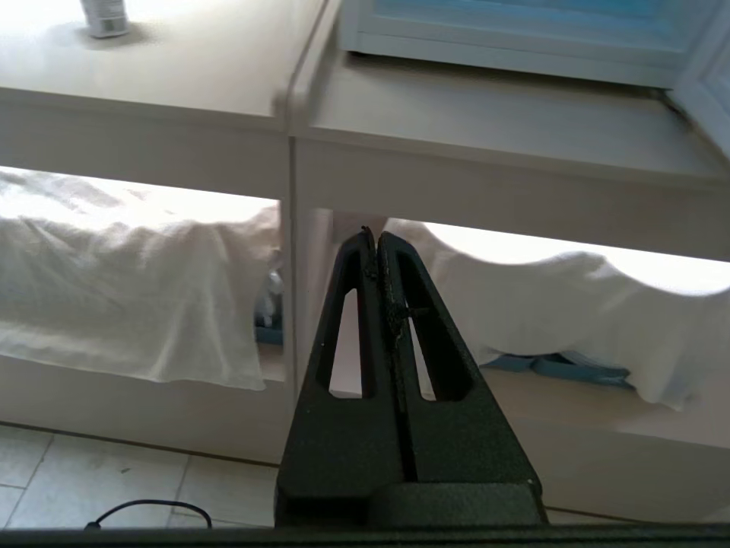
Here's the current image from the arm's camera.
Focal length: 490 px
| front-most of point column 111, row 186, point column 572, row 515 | point column 111, row 186 |
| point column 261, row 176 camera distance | 506mm |
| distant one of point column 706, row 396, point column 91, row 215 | point column 706, row 396 |
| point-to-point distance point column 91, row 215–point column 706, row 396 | 1103mm |
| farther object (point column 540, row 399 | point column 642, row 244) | point column 540, row 399 |
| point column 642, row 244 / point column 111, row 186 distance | 772mm |
